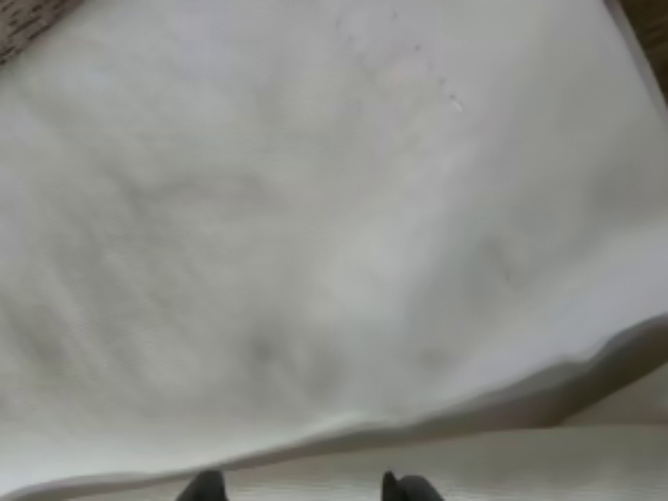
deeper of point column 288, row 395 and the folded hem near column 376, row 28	Point column 288, row 395.
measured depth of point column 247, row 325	12.5 cm.
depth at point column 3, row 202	11.9 cm.
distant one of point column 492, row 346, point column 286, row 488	Point column 286, row 488.
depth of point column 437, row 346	12.2 cm.
